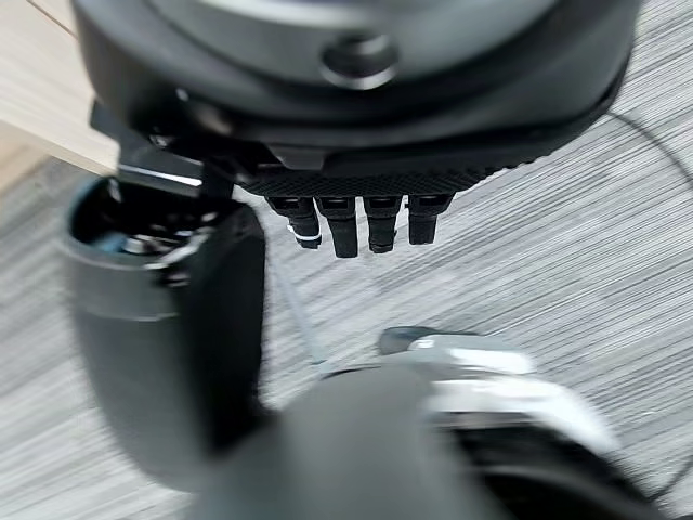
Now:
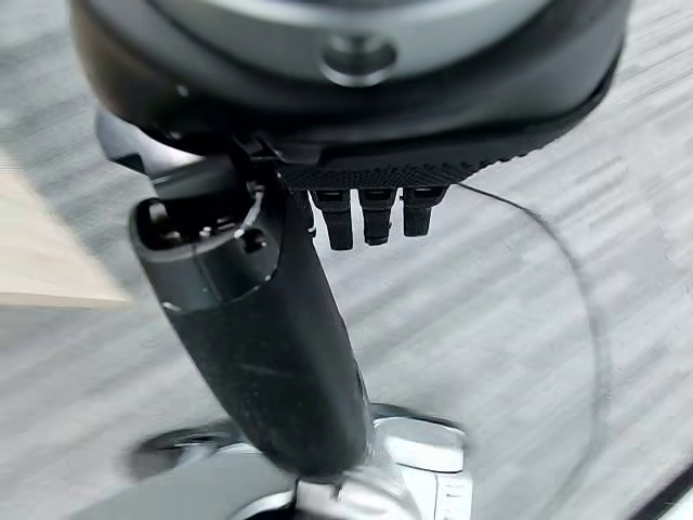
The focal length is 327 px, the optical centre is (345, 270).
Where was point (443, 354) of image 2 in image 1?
[511, 277]
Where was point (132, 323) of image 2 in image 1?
hidden
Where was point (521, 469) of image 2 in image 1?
[612, 422]
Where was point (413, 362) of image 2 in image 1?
[473, 283]
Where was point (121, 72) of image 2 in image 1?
on the gripper
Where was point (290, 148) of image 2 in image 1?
on the gripper
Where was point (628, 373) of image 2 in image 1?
out of view
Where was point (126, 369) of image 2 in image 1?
hidden
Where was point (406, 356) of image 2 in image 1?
[466, 276]
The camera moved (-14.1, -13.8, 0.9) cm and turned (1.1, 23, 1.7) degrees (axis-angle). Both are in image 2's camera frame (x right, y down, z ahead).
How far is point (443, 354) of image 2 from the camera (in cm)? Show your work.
In image 1: (511, 277)
Lens distortion: small
With the camera's turn undone = (511, 277) rotated by (-1.1, -23, -1.7) degrees = (368, 280)
Shift in x = 368 - 443 = -75 px
Pixels from centre = 368 - 345 = 23 px
Depth = (focal length * move right - pixels from centre * move ahead) / shift = (327 * (-14.1) - 23 * 0.9) / (-75) = (-4610.7 - 20.7) / (-75) = -4631.4 / (-75) = 61.8 cm
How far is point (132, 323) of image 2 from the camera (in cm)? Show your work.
In image 1: hidden, so can't triangulate
Depth by eye ~ 54.3 cm
